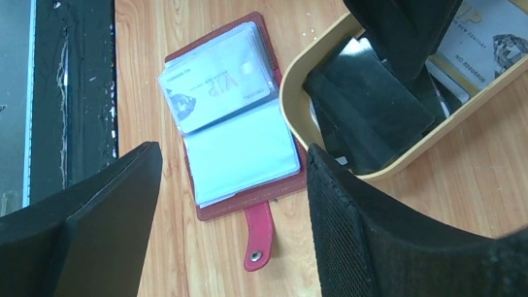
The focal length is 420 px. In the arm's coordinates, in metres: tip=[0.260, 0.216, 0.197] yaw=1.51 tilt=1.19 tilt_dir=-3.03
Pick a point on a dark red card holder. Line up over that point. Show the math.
Dark red card holder: at (250, 200)
Where the gripper would land: (335, 190)
Error right in the image ≈ -0.067 m
Error up in the image ≈ -0.007 m
Image right, in the arm's axes = (cos(yaw), sin(yaw)) = (cos(1.51), sin(1.51)) = (0.061, 0.998)
Image up, in the arm's axes = (-sin(yaw), cos(yaw)) = (-0.998, 0.061)
Move = error right · image right + error up · image up = -0.067 · (0.061, 0.998) + (-0.007) · (-0.998, 0.061) = (0.003, -0.067) m
New position = tip + move = (0.260, 0.216) + (0.003, -0.067) = (0.263, 0.149) m
Distance to move = √(0.003² + (-0.067)²) = 0.067 m
Lined up before the move (within 0.02 m)? 0.067 ≥ 0.02, so no
